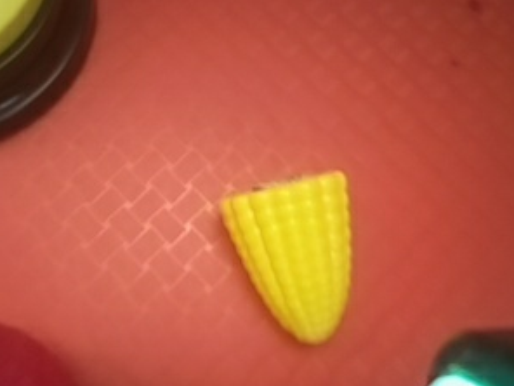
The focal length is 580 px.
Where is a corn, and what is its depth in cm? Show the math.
Pixel: (290, 226)
Opposite edges: (281, 185), (320, 342)
Apparent span = √((320 − 281)² + (342 − 185)²) = 162 px
Physical span ≈ 4.2 cm
Depth = focal length × physical span / apparent span = 580 × 4.2 / 162 = 15.0 cm
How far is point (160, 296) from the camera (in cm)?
16.3
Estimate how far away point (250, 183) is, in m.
0.172
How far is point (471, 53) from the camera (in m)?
0.184
